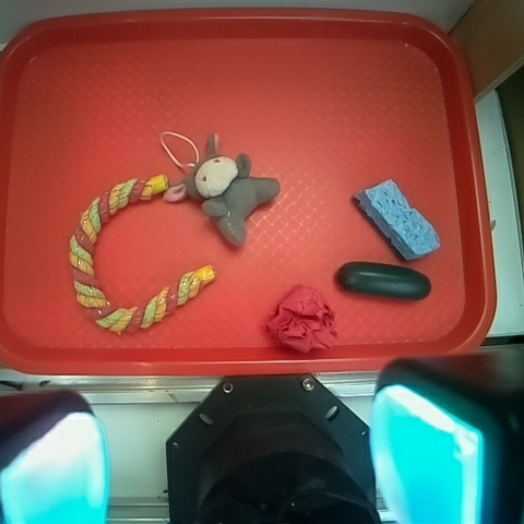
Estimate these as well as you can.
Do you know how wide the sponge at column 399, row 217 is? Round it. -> 3cm.
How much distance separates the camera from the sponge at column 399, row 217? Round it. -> 29cm.
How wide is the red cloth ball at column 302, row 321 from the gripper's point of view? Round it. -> 5cm.
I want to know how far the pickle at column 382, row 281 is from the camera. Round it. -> 28cm.
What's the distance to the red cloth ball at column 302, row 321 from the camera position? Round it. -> 26cm.
